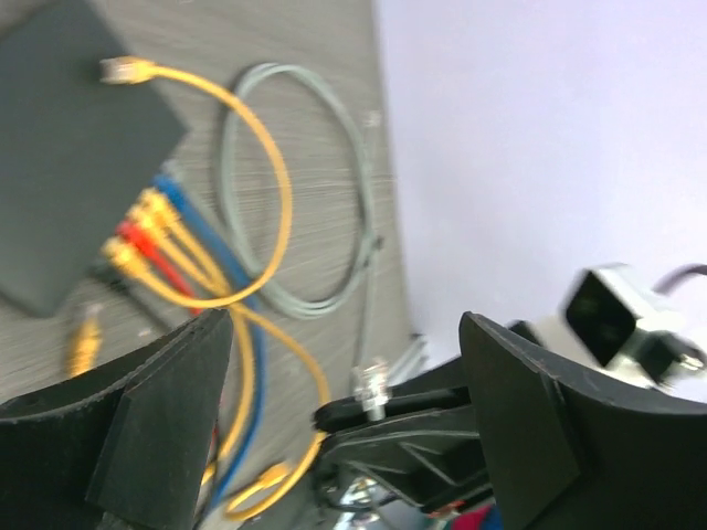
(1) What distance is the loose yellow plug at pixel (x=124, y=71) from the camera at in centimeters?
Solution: Looks like 24 cm.
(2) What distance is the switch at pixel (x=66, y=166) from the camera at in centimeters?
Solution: Looks like 23 cm.
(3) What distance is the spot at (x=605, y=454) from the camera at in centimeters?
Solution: Looks like 6 cm.
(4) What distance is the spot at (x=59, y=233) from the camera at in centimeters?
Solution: Looks like 22 cm.
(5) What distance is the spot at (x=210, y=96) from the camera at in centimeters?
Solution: Looks like 36 cm.
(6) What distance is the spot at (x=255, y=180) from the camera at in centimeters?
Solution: Looks like 41 cm.
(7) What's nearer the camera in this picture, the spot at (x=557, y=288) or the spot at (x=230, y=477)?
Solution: Looks like the spot at (x=230, y=477).
